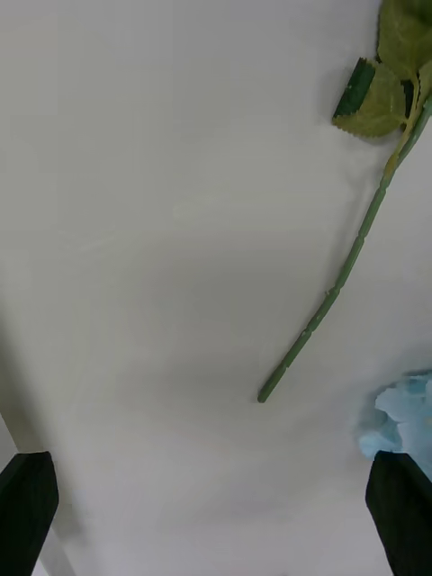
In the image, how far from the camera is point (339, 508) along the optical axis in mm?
317

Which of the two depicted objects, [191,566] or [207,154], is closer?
[207,154]

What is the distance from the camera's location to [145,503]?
273 mm

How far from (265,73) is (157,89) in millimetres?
54

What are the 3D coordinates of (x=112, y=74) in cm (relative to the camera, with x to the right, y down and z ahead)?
(-4.7, -9.9, 16.2)

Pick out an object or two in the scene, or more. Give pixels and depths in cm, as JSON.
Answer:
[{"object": "rose stem", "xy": [328, 307], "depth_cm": 22.9}]

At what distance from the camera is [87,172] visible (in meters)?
0.176

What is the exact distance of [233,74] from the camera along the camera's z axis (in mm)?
170

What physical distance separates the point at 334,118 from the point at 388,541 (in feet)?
0.593

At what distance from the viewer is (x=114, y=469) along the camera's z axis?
0.832ft

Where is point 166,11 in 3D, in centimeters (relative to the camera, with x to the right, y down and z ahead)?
(-2.1, -12.4, 15.6)

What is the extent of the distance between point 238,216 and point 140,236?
0.182 ft

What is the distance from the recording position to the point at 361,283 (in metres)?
0.228

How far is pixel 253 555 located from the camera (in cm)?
32.4

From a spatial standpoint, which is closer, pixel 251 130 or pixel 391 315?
pixel 251 130

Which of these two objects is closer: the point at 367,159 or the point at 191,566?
the point at 367,159

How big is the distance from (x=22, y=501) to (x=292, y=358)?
0.600ft

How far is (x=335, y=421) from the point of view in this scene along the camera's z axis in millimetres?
273
